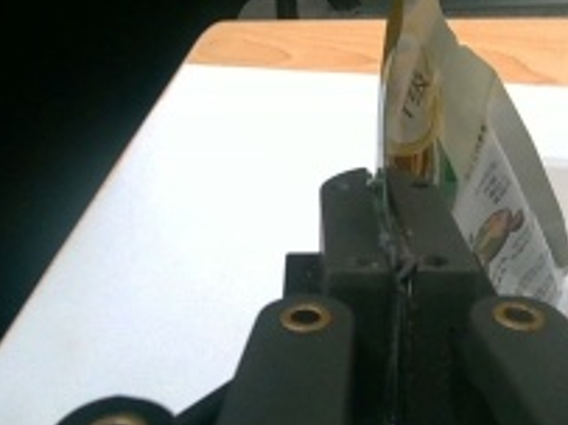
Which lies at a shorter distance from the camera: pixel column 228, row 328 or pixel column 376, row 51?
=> Pixel column 228, row 328.
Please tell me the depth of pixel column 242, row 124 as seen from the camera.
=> 17.5 in.
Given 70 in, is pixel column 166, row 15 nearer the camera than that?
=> Yes.
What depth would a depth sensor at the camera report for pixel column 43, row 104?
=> 36.5 in.
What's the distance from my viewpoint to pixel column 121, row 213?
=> 18.9 in.
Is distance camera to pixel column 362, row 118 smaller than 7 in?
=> No.
